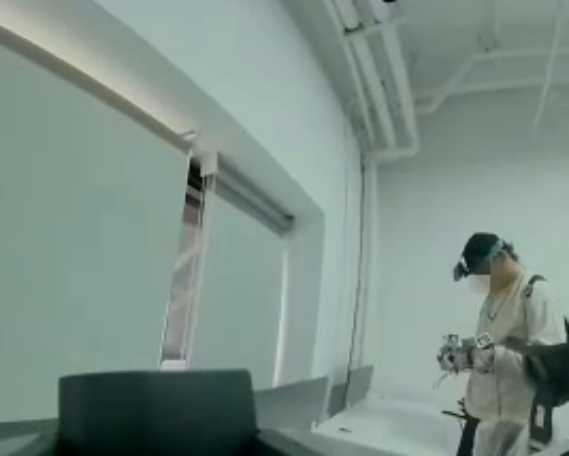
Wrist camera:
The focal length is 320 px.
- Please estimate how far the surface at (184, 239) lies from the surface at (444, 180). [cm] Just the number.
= 306.6
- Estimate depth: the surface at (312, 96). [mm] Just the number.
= 1946
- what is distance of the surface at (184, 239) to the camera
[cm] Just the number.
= 115.1
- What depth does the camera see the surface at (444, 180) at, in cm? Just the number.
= 341.2
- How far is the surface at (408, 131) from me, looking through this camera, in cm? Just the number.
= 323.7
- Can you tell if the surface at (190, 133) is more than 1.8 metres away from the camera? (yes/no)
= no
